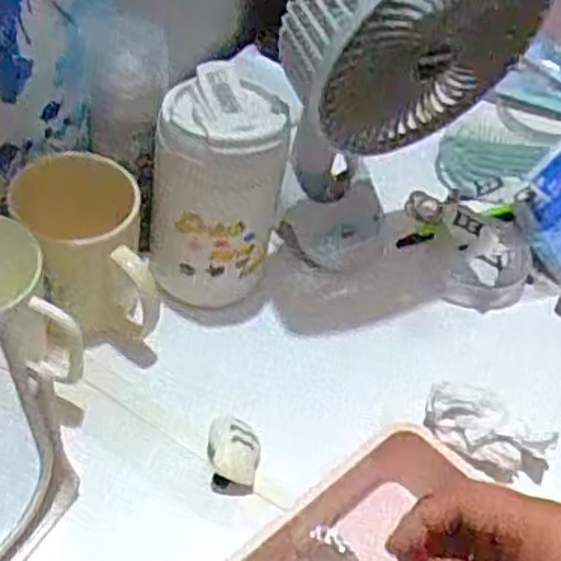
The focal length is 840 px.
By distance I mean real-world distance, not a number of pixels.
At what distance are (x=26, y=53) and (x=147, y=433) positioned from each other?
26.4 cm

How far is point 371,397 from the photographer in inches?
23.81

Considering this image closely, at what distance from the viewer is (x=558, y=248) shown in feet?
2.27

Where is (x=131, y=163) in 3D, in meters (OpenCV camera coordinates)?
(-0.103, -0.081, 0.584)

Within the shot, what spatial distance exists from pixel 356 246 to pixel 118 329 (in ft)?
0.65

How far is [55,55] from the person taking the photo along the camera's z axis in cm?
57.2

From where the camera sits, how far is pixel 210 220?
55.8 cm

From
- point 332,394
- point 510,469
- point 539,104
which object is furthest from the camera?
point 539,104

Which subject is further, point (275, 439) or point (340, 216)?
point (340, 216)

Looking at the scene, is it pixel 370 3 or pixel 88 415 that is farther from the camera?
pixel 88 415

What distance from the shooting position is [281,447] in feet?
1.82

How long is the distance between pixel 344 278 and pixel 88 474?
0.25 metres

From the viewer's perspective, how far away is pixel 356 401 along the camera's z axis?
23.71 inches

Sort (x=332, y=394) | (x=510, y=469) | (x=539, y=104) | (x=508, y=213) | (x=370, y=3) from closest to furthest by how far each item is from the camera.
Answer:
(x=370, y=3), (x=510, y=469), (x=332, y=394), (x=508, y=213), (x=539, y=104)

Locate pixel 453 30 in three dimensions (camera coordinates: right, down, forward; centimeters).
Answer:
(10.4, -15.0, 51.5)

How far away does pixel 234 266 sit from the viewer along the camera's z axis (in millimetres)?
598

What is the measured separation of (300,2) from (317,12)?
0.01 m

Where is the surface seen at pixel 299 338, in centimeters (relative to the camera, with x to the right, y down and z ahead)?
(1.4, 4.3, 62.2)

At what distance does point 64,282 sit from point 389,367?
0.24m

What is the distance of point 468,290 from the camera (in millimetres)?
656

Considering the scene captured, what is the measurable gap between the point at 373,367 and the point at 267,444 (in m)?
0.11

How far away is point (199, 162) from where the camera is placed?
521 millimetres

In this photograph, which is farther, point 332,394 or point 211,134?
point 332,394
